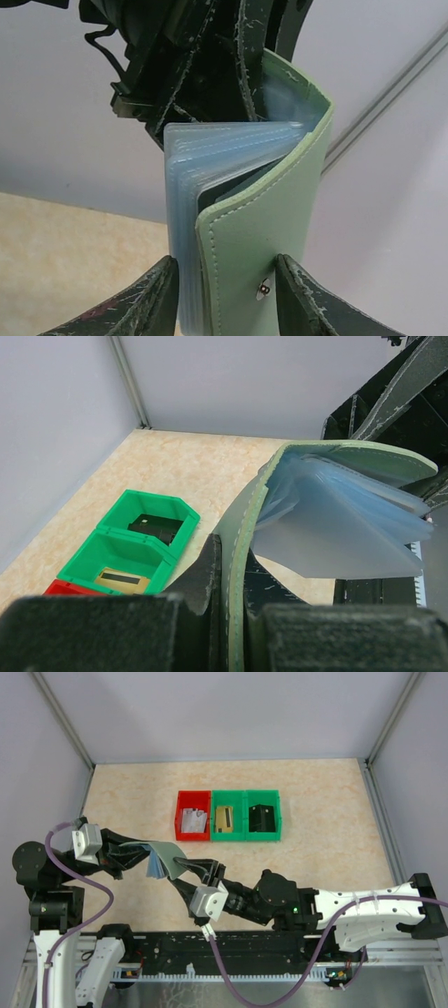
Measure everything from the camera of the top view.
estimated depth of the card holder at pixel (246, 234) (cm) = 13.4
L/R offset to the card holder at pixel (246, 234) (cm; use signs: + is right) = +0.7
